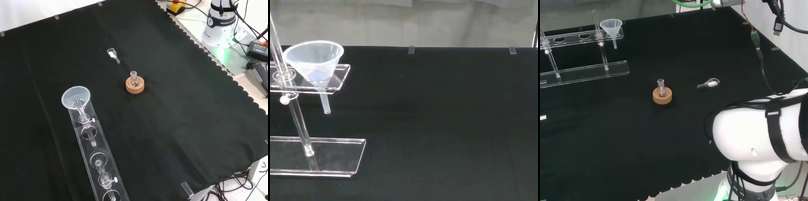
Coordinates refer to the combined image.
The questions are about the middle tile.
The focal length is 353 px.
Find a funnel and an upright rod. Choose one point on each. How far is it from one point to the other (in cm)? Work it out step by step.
Funnel: at (313, 59), depth ≈ 57.7 cm
Upright rod: at (287, 88), depth ≈ 55.2 cm
Gap across the image ≈ 5.9 cm
Depth gap = 57.7 - 55.2 = 2.5 cm
Straight-line distance = √(gap across the image² + depth gap²) = √(5.9² + 2.5²) = 6.4 cm
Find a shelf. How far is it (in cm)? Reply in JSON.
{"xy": [304, 85], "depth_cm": 55.6}
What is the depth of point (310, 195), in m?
0.626
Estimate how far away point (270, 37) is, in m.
0.531
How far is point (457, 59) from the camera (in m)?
1.006
